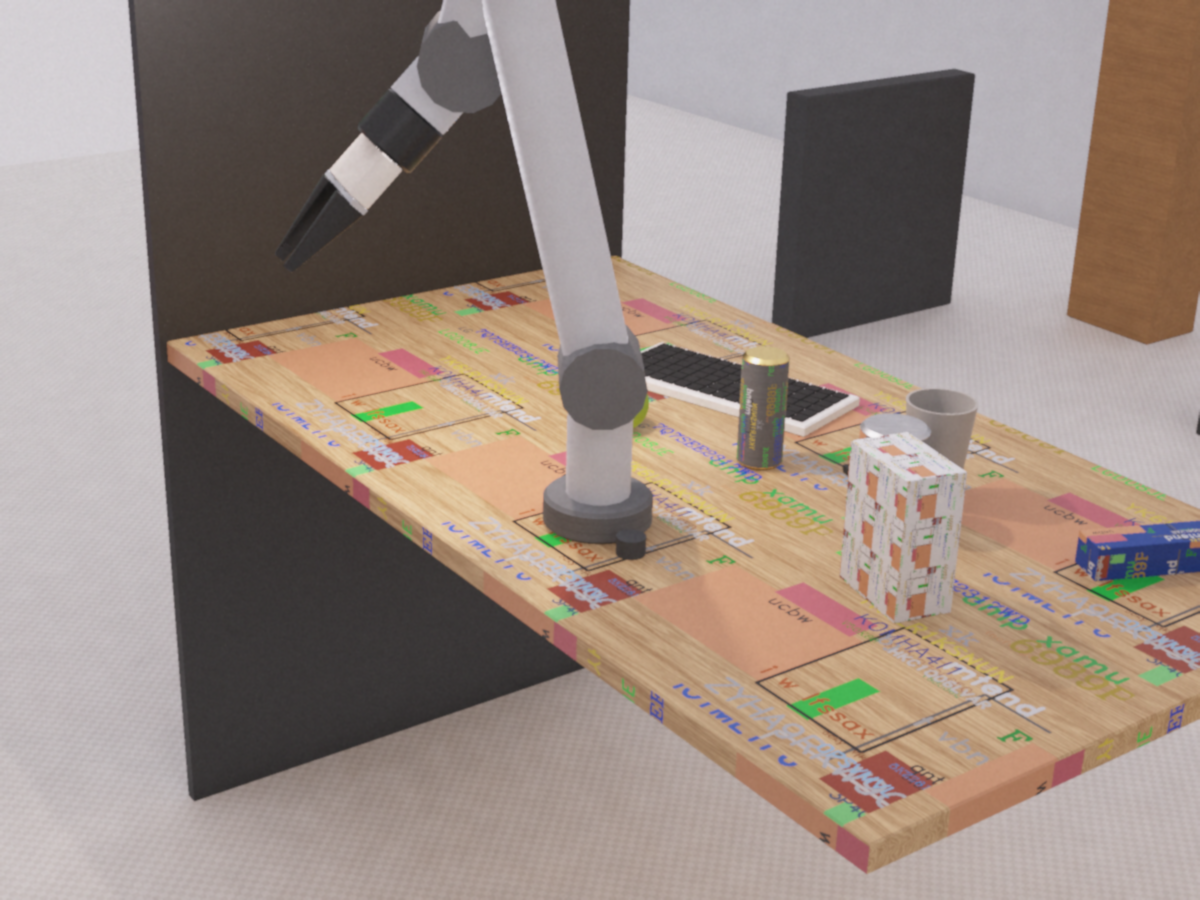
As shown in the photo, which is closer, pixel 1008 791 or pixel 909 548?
pixel 1008 791

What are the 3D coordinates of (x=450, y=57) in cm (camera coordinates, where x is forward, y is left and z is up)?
(172.6, 14.3, 37.5)

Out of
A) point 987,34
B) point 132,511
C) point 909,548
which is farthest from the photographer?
point 987,34

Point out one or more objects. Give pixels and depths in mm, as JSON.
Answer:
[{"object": "keyboard", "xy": [723, 385], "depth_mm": 2252}, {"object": "cap", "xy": [630, 544], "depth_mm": 1834}]

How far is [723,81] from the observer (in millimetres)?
6732

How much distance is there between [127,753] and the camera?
9.144ft

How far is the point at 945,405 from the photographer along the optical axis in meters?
1.99

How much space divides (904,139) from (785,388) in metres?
2.70

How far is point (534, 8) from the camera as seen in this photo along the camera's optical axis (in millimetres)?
1676

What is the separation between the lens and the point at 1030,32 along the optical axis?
556.6 centimetres

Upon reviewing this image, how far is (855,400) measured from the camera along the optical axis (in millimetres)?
2232

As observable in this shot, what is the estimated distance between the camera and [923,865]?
2577mm

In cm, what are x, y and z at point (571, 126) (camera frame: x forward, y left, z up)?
(172.8, 2.7, 30.9)

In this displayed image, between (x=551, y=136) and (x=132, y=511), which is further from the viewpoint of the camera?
(x=132, y=511)

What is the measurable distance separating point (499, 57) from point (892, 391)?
809mm

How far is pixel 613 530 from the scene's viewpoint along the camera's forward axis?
6.118 feet

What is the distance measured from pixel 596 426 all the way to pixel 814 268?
2796 millimetres

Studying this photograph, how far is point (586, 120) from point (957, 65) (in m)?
3.44
